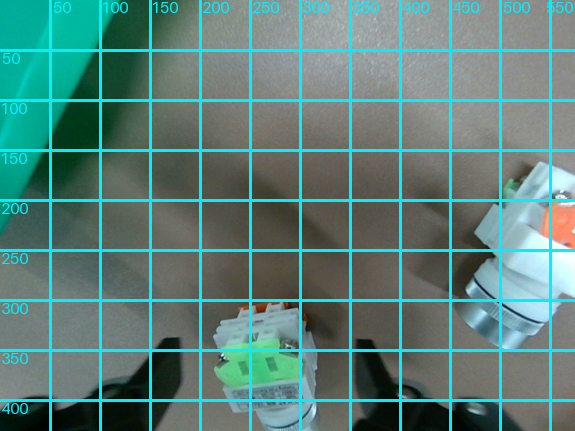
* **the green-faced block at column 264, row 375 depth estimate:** 0.148 m
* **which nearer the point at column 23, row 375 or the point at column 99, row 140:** The point at column 99, row 140
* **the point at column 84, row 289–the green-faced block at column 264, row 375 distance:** 0.101 m
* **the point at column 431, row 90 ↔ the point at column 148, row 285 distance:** 0.149 m
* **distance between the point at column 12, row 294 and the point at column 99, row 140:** 0.105 m
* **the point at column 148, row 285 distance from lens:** 0.168 m
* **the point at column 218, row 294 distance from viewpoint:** 0.165 m
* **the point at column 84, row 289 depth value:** 0.173 m
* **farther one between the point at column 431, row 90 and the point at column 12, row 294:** The point at column 12, row 294
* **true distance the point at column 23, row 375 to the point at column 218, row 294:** 0.139 m
